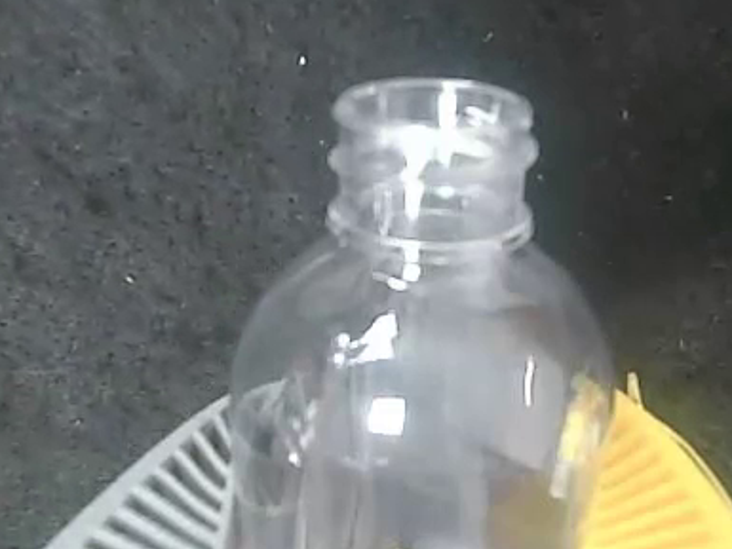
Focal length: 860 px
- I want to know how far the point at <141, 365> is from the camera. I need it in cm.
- 15.1cm
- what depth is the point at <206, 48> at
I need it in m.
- 0.129m
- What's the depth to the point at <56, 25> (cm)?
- 12.9cm
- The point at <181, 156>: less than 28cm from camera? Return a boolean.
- true
